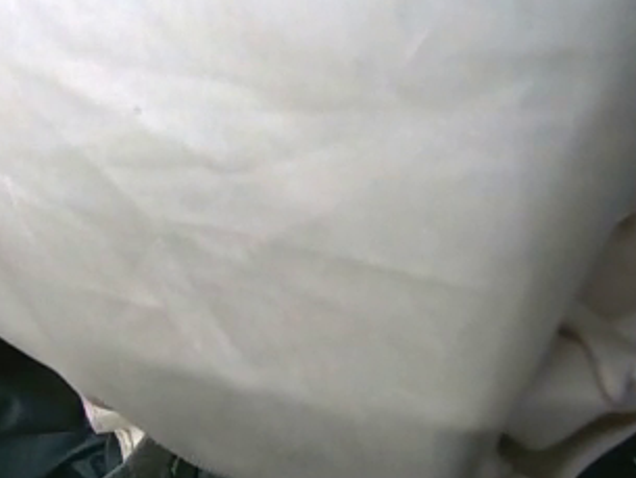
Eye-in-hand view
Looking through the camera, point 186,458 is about 103 millimetres away.
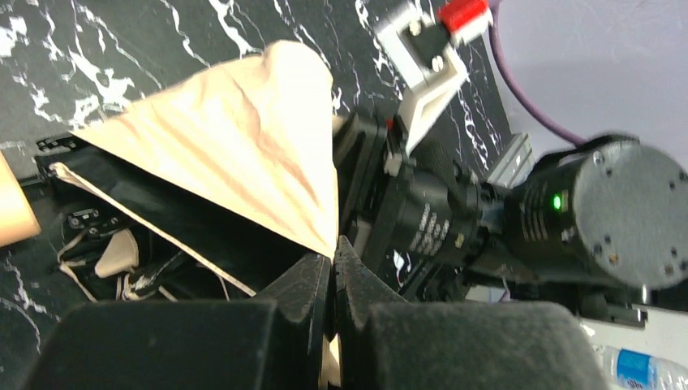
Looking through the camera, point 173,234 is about 135 millimetres away.
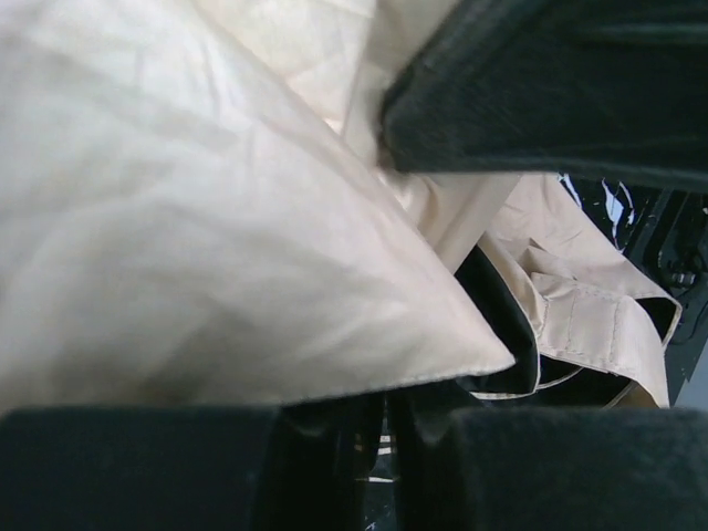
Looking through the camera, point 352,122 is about 87 millimetres away.
